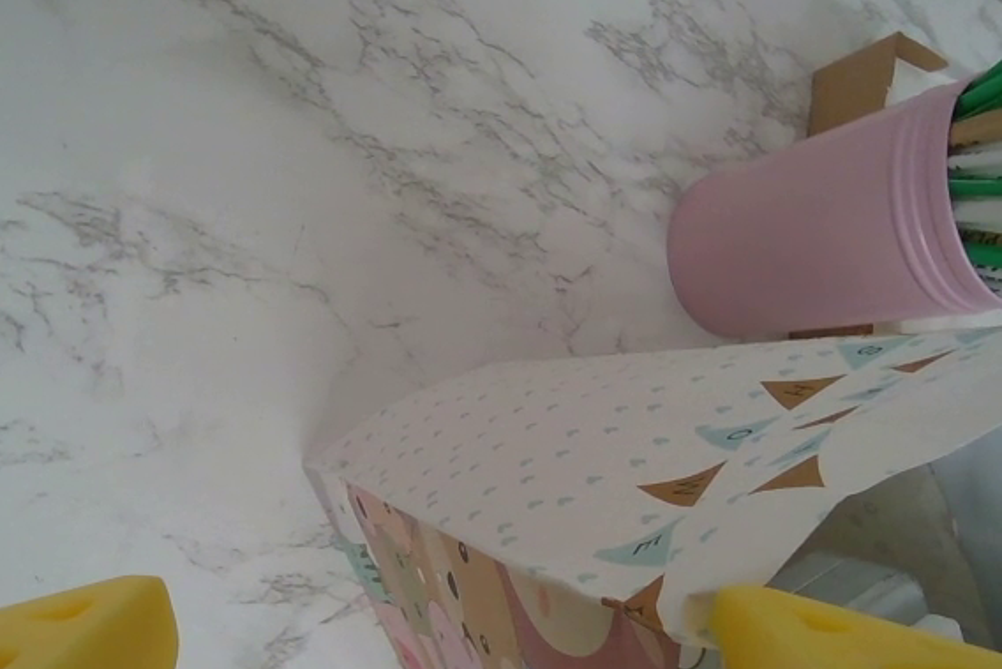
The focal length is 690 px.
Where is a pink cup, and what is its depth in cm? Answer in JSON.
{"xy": [819, 233], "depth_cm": 33.4}
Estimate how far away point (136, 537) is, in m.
0.295
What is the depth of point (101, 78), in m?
0.289
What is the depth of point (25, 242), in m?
0.278
